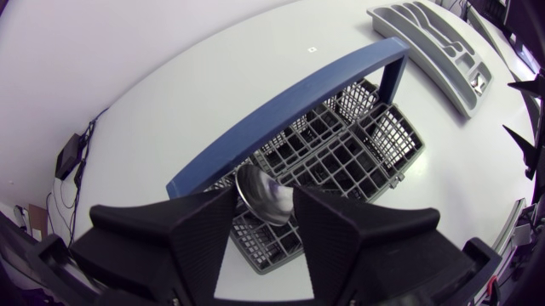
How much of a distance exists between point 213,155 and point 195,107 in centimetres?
35.1

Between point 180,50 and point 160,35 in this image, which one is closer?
point 160,35

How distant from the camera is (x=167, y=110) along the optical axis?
1.441ft

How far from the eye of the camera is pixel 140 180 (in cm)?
37.2

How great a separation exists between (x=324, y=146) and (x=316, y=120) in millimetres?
32

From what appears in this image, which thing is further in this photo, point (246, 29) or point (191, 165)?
point (246, 29)

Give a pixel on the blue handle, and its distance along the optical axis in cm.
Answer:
(289, 110), 9.6 cm

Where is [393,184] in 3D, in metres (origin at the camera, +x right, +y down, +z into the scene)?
(0.122, 0.043, 0.149)

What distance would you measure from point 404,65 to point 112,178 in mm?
630

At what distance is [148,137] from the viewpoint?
420mm

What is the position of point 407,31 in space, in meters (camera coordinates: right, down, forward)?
(0.374, -0.280, 0.342)

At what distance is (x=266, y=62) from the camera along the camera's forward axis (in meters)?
0.422

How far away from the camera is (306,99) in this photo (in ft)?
0.315

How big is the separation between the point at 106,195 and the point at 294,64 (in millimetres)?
595

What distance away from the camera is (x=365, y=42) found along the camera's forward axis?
0.382 meters

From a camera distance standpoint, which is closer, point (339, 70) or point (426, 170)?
point (339, 70)

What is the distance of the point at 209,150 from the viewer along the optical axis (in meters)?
0.102

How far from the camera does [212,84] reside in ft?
1.422
